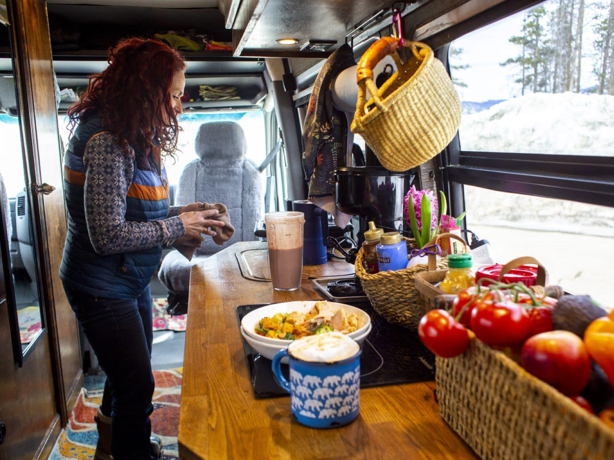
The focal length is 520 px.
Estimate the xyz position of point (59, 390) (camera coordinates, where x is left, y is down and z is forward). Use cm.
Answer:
(125, 81, 263)

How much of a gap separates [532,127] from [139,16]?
2.97m

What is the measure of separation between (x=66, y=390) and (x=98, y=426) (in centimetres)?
67

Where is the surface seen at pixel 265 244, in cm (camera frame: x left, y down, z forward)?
(23, 8, 286)

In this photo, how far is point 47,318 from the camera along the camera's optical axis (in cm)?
260

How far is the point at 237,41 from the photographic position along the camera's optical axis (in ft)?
7.10

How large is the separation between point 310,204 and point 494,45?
0.88 m

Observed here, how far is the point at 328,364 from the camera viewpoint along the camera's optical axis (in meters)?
0.83

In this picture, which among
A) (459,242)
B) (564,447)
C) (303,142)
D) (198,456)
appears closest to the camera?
(564,447)

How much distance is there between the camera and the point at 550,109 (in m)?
1.46

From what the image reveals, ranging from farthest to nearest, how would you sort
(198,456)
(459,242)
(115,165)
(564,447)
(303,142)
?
(303,142) > (115,165) > (459,242) > (198,456) > (564,447)

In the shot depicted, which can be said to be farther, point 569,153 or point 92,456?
point 92,456

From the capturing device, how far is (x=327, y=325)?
1192 mm

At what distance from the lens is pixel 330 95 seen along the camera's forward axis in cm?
206

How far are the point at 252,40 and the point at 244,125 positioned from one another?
2640 mm

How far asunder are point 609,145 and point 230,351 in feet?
3.46

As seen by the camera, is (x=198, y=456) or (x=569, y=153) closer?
(x=198, y=456)

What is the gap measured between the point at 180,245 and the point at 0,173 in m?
0.77

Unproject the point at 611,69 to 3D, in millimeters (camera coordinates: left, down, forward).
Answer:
(-742, -391, 1247)

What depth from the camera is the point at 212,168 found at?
13.1ft

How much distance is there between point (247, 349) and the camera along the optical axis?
124cm

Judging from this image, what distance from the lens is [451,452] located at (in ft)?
2.67
